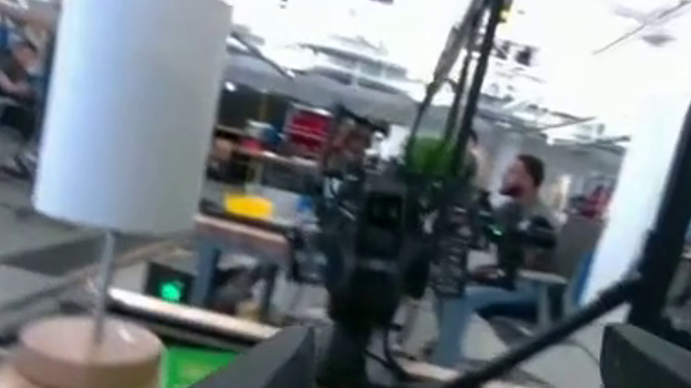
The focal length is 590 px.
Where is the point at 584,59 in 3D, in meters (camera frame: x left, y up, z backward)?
(-1.615, 0.911, -3.916)

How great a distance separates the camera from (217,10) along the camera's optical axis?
607 millimetres

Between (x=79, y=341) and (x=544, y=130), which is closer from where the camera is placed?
(x=79, y=341)

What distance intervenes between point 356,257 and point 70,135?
28.6 centimetres

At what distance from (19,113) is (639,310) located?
17.266 ft

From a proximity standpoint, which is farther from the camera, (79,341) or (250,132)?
(250,132)

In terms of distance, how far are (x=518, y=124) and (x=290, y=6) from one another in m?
1.87

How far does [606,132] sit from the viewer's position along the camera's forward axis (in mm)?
3947

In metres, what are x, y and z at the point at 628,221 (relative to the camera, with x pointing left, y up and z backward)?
(-1.213, -0.113, -2.411)

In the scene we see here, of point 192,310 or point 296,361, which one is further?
point 192,310

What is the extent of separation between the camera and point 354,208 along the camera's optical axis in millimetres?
609

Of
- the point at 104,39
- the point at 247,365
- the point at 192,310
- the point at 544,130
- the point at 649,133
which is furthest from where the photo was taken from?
the point at 544,130

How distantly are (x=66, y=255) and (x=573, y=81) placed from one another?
3.54m

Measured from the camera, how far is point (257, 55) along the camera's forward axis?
4.62 m

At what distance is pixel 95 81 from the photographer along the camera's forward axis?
0.57 meters

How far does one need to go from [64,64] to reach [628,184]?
253.8 cm

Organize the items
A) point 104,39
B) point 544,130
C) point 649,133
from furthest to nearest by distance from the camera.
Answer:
1. point 544,130
2. point 649,133
3. point 104,39

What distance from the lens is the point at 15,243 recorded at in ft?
13.22

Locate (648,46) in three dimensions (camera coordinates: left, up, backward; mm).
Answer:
(-2005, 982, -3794)

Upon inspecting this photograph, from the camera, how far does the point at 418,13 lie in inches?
170.41

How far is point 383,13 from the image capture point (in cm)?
438.3

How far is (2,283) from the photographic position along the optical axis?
129.76 inches

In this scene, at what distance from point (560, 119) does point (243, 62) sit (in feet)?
7.77
